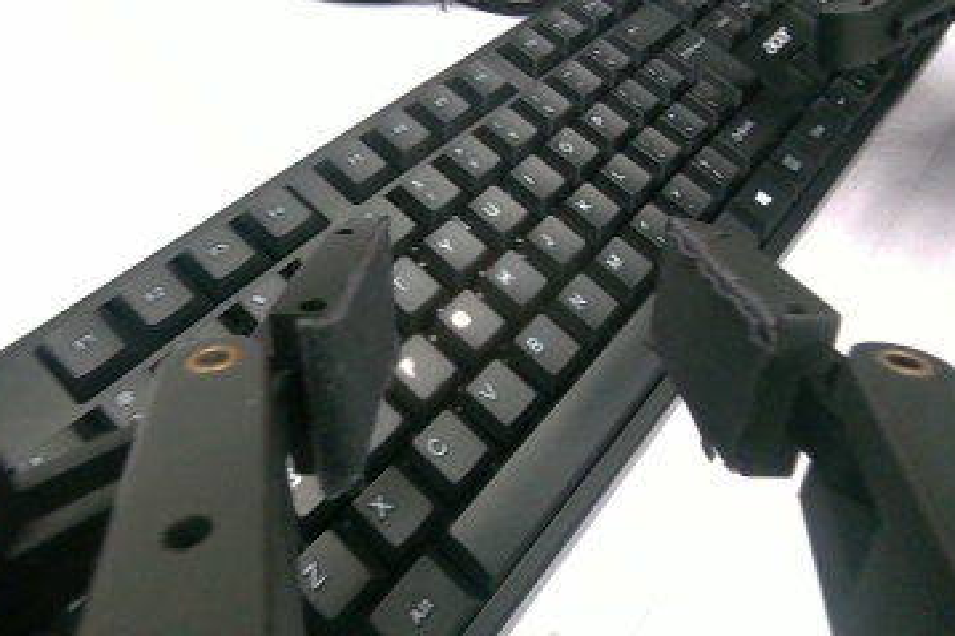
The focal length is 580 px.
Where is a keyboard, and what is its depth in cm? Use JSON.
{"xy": [642, 110], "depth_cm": 20.2}
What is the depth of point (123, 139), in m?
0.19
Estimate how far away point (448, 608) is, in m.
0.12
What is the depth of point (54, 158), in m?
0.18
